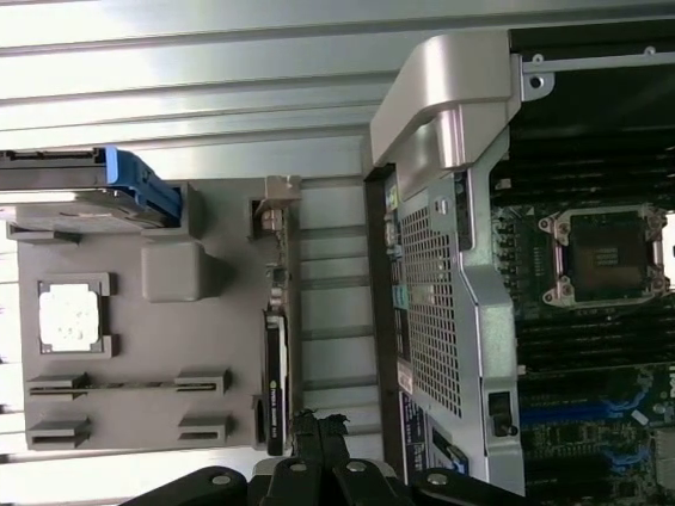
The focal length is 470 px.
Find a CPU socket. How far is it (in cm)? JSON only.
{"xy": [607, 247], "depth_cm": 35.2}
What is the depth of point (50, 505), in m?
0.376
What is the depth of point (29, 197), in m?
0.215
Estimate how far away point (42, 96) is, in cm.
36.7
